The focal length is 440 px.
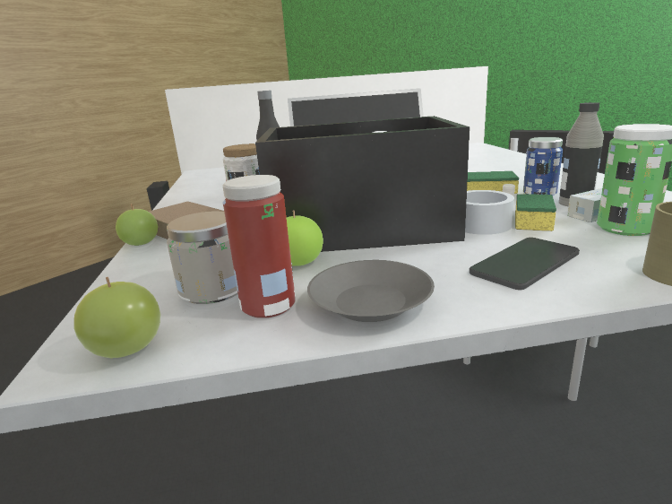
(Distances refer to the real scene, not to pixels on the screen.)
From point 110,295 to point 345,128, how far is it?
1.679ft

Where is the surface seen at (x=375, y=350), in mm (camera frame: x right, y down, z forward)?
(39, 95, 425)

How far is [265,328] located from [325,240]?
0.225 metres

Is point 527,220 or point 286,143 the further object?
point 527,220

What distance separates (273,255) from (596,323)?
1.140 feet

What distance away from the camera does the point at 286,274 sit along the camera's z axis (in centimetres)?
48.3

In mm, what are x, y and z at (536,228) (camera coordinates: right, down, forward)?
(317, -38, 692)

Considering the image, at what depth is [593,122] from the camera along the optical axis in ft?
2.438

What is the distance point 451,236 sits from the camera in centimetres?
66.9

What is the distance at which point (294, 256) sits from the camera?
1.943 ft

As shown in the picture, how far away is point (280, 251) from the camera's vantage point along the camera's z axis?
0.468 meters

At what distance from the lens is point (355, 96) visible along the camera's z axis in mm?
1107

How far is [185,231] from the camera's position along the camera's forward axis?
0.498 m

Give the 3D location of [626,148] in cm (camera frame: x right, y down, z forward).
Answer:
(40.6, -14.4, 61.1)

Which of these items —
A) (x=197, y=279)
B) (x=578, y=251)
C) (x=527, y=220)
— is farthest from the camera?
(x=527, y=220)

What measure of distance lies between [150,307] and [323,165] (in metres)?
0.310

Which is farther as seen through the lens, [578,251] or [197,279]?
[578,251]

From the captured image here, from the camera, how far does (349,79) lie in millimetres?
1406

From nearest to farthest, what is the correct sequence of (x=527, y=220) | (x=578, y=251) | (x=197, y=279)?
1. (x=197, y=279)
2. (x=578, y=251)
3. (x=527, y=220)

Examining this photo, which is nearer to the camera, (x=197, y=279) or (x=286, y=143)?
(x=197, y=279)

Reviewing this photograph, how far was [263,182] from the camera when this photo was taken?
1.467ft

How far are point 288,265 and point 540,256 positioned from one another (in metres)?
0.337

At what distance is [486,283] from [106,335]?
1.375 feet
